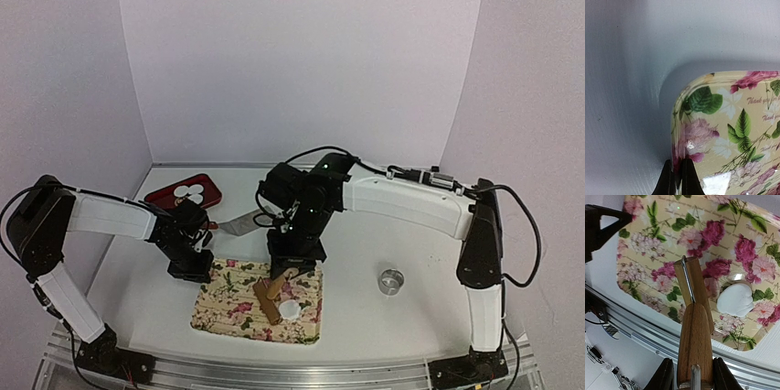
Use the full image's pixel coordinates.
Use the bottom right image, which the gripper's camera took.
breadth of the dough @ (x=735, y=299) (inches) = 2
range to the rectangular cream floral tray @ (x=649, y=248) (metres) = 0.22
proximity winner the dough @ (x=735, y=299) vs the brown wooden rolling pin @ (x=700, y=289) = brown wooden rolling pin
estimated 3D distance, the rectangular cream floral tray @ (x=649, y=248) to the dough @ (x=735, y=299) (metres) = 0.16
